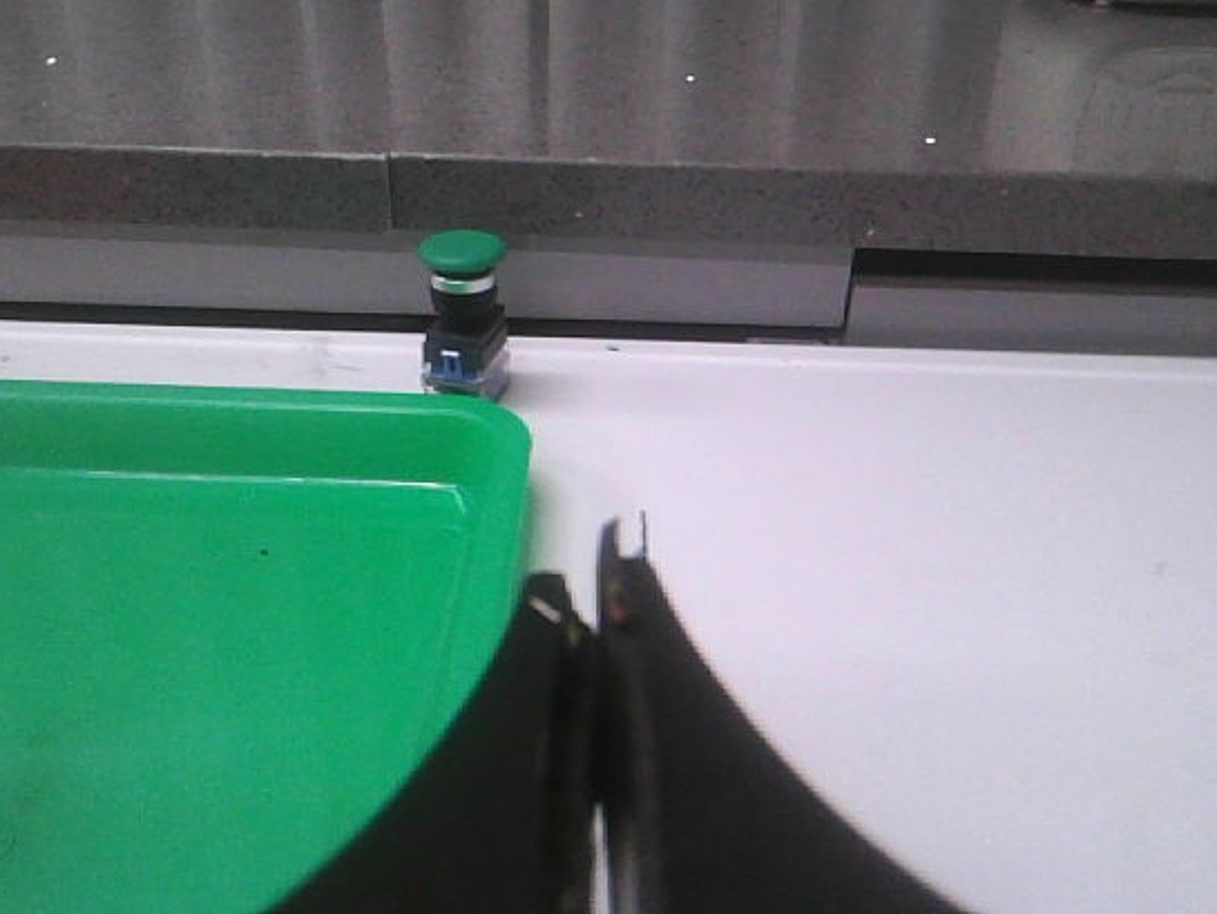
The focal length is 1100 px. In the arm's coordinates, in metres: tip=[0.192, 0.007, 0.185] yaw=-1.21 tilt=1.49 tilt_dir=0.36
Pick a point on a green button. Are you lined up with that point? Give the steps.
Green button: at (463, 311)
Spot straight below the gripper: below the image
Gap right in the image ≈ -0.055 m
Gap up in the image ≈ 0.338 m
Image right, in the arm's axes = (cos(yaw), sin(yaw)) = (cos(-1.21), sin(-1.21)) = (0.353, -0.936)
Image up, in the arm's axes = (-sin(yaw), cos(yaw)) = (0.936, 0.353)
Move = gap right × image right + gap up × image up = -0.055 × (0.353, -0.936) + 0.338 × (0.936, 0.353) = (0.297, 0.171) m
Target = tip + move = (0.192, 0.007) + (0.297, 0.171) = (0.489, 0.178) m
Distance to move = √(0.297² + 0.171²) = 0.343 m
Lined up (within 0.02 m)? 0.343 ≥ 0.02, so no
